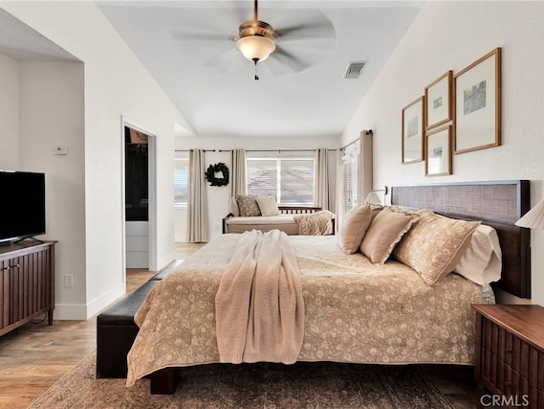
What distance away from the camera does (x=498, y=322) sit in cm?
145

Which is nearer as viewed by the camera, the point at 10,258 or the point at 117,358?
the point at 117,358

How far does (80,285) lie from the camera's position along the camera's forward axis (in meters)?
3.06

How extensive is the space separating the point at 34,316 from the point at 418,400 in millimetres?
2918

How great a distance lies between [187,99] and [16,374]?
412cm

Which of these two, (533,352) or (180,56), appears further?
(180,56)

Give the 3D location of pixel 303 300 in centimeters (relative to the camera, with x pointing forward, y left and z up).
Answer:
(179, -18, -53)

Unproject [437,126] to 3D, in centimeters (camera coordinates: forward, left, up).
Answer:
(265, -138, 65)

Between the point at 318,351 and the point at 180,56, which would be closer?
the point at 318,351

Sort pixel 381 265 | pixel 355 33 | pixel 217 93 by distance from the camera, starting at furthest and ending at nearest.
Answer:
pixel 217 93
pixel 355 33
pixel 381 265

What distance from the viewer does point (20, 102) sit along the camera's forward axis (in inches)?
119

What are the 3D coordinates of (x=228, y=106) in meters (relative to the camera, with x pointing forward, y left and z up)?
(5.45, 0.73, 1.63)

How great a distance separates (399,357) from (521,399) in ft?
1.84

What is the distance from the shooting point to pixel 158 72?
4332 millimetres

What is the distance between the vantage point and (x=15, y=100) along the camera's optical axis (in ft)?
9.80

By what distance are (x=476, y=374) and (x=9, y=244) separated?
342 cm

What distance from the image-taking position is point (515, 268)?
68.5 inches

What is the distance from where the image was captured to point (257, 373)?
2.08m

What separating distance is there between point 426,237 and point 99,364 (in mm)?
2219

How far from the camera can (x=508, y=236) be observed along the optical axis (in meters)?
1.79

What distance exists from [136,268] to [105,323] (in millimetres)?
3038

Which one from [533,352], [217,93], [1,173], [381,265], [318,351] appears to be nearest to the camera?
[533,352]

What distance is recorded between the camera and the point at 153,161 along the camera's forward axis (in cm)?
469
